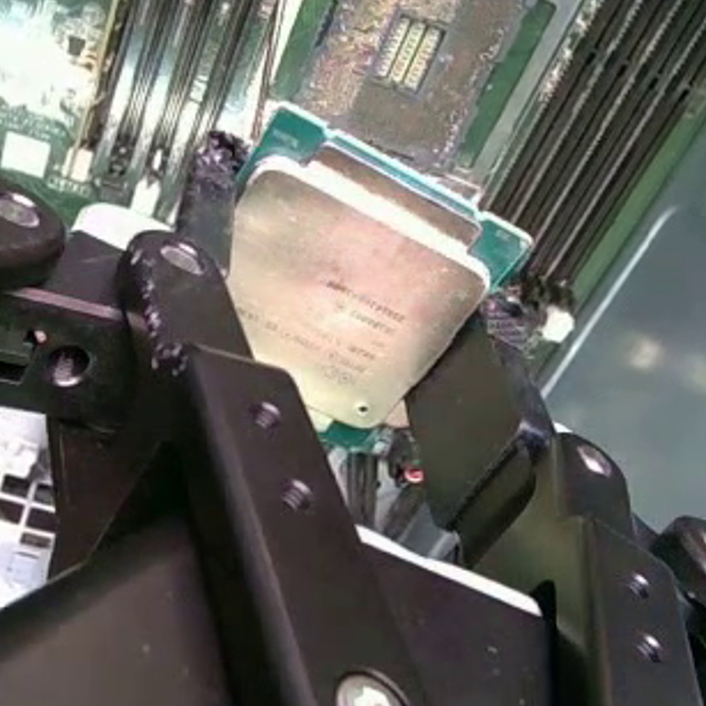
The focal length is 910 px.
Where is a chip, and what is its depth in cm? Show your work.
Location: (426, 19)
Edges: (333, 6), (485, 83)
Span in pixels = sqrt((485 - 333)^2 + (83 - 6)^2) = 170 px
Physical span ≈ 4.8 cm
Distance from the camera = focal length * physical span / span in pixels = 910 * 4.8 / 170 = 25.7 cm
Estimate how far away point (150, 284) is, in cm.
10.6
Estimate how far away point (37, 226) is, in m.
0.104
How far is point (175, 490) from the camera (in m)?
0.089
